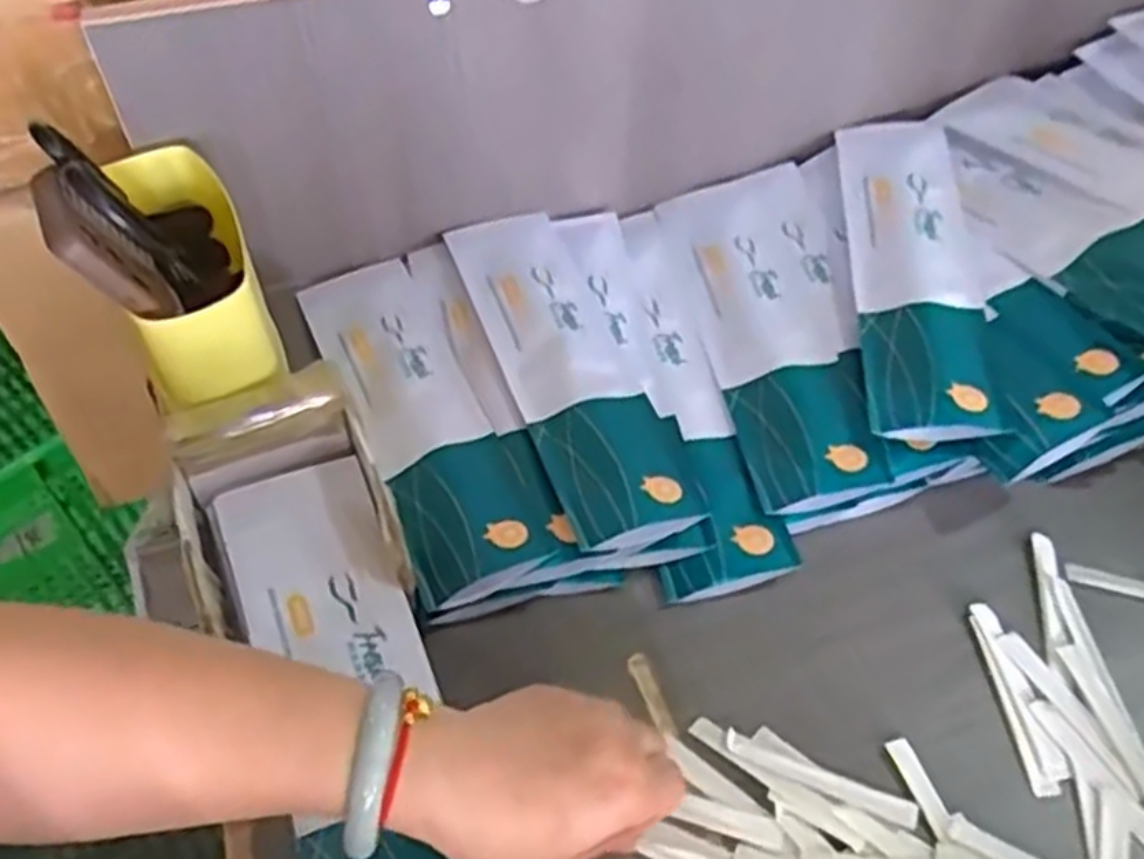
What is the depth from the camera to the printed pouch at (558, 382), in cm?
60.1
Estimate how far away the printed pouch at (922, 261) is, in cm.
62.5
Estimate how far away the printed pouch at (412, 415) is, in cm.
59.4
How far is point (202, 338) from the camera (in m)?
0.536
